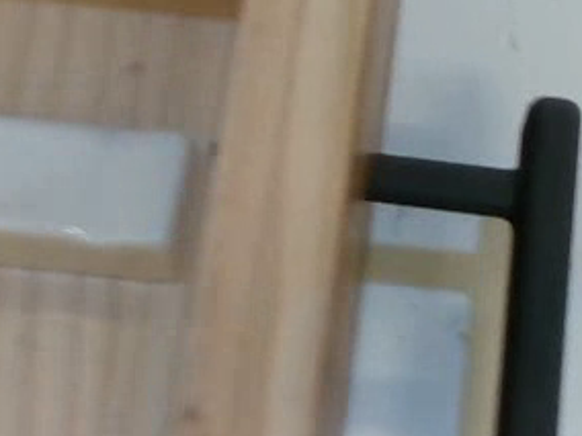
Is the handle @ <525, 410> less than 0.4 m from the camera?
Yes.

Is the point at <408, 287> less than 0.2 m from the camera?
No.

Is the point at <140, 303> less than 0.17 m from the camera?
No.

Is the point at <419, 78> less than 0.6 m from the camera?
Yes.

Is the point at <513, 301> less than 0.7 m from the camera?
Yes.

Is the point at <113, 349> less than 0.16 m from the camera?
No.

Estimate the distance from the camera to the point at <232, 138>.
About 0.289 m.

How much is the distance from the point at <140, 303> to the handle @ <525, 410>?
About 0.126 m.

